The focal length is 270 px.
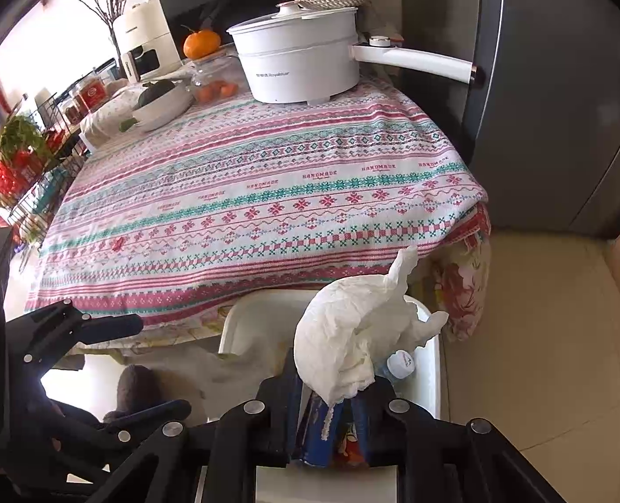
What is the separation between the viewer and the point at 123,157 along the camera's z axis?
0.494 m

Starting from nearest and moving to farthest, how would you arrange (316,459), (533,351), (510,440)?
1. (316,459)
2. (510,440)
3. (533,351)

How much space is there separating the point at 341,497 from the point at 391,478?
0.084 meters

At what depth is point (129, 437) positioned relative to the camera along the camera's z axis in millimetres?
90

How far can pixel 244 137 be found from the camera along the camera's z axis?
406 mm

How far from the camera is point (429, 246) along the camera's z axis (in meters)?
0.243

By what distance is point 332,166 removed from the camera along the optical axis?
0.321 m

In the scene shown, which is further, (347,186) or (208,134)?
(208,134)

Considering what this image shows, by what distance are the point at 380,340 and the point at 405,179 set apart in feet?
0.800

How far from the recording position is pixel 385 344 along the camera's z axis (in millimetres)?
94

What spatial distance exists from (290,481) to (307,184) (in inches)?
13.45

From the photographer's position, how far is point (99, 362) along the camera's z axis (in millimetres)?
483

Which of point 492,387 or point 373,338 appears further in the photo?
point 492,387

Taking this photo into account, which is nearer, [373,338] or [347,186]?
[373,338]

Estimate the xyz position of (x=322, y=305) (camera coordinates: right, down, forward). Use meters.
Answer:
(0.005, 0.020, 0.098)

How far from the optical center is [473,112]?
363 millimetres

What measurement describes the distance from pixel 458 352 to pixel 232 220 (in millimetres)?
471

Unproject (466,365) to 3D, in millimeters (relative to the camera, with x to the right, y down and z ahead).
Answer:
(308, 218, 432)

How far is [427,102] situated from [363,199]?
1.634ft

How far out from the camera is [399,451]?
58 millimetres

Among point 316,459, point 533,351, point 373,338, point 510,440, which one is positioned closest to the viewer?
point 373,338

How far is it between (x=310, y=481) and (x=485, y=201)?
376 mm

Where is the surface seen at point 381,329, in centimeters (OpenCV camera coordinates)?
(2.7, 2.8, 9.4)
